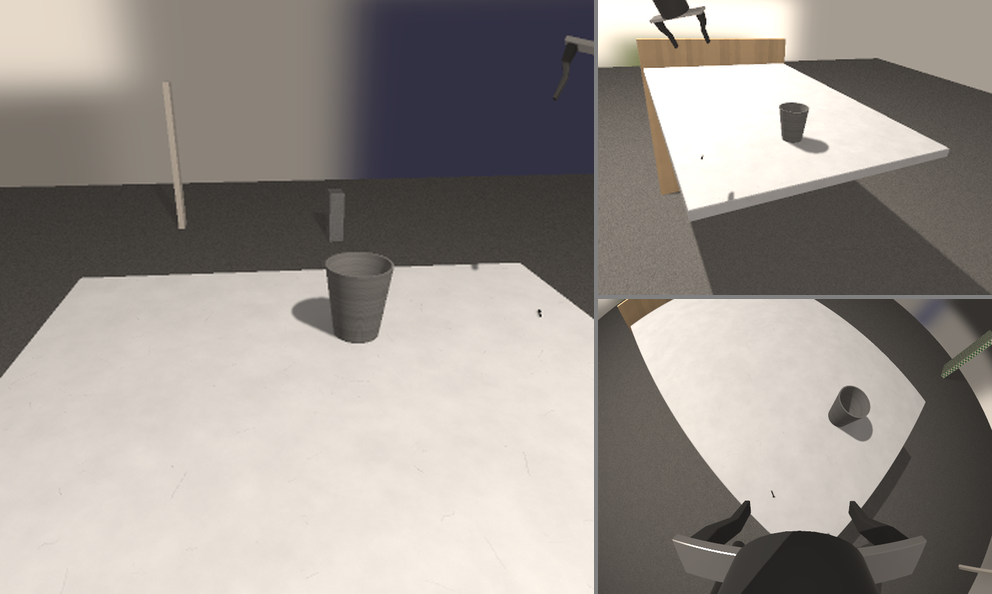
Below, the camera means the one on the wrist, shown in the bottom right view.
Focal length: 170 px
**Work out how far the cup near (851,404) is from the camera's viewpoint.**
The cup near (851,404) sits about 17.7 inches away.

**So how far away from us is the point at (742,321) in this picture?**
Close to 20.1 inches.

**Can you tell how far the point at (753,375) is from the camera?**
18.1 inches or so.

